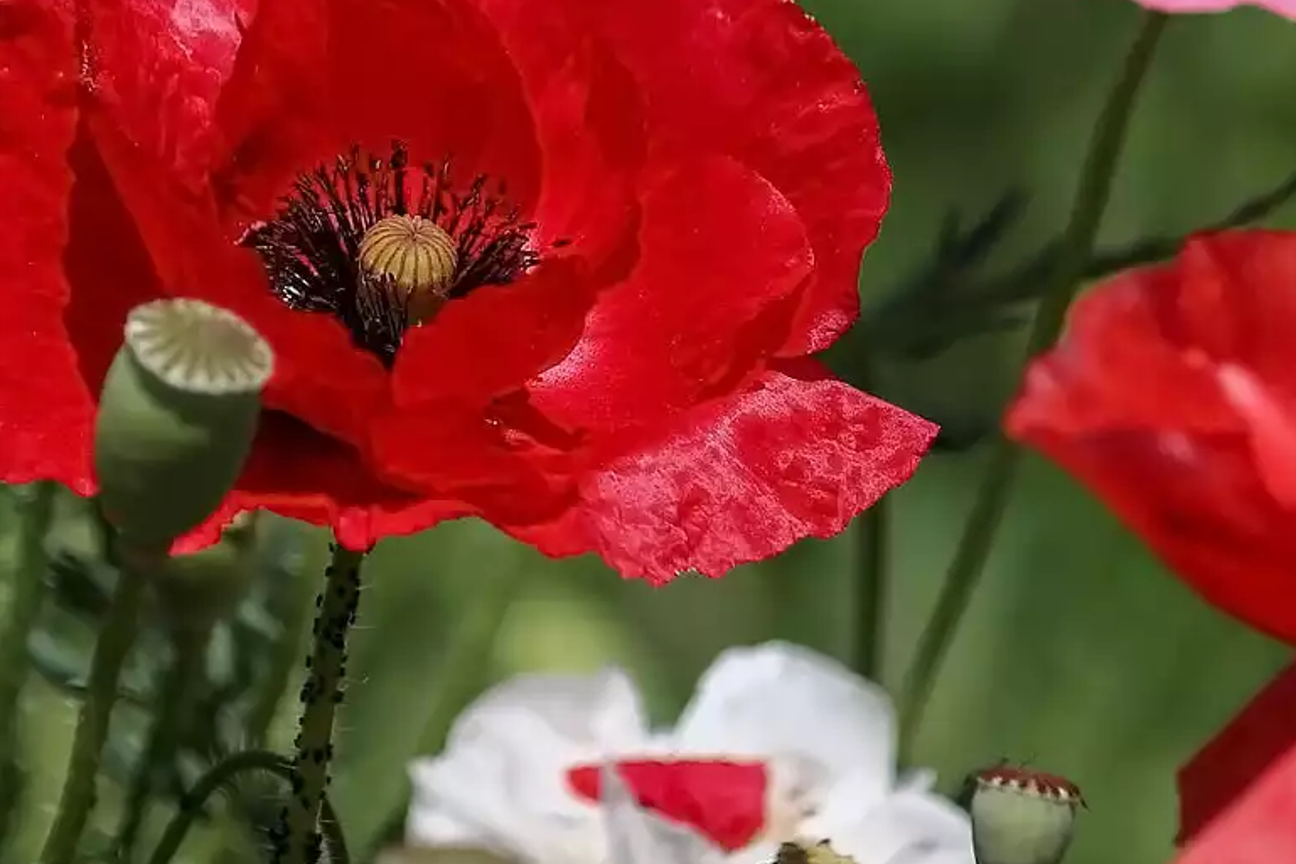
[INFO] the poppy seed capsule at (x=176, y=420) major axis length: 16 mm.
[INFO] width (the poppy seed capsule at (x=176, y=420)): 9 mm.
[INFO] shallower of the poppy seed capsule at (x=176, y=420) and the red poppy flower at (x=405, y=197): The poppy seed capsule.
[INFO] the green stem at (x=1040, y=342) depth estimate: 467 mm.
